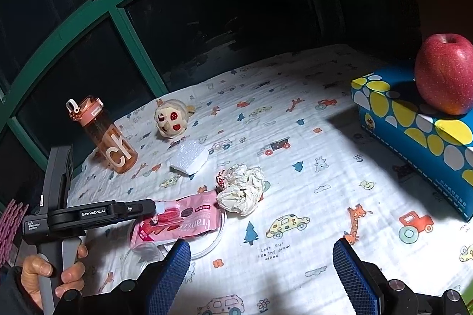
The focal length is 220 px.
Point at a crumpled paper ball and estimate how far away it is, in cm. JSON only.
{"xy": [243, 187], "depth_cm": 26.1}
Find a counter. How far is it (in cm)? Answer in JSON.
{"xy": [296, 169], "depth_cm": 29.8}
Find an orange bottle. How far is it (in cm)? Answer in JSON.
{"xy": [112, 140], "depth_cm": 42.6}
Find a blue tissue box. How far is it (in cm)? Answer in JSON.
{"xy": [439, 140], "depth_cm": 15.5}
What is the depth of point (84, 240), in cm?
35.9
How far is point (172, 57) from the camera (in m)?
0.55
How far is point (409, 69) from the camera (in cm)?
23.4
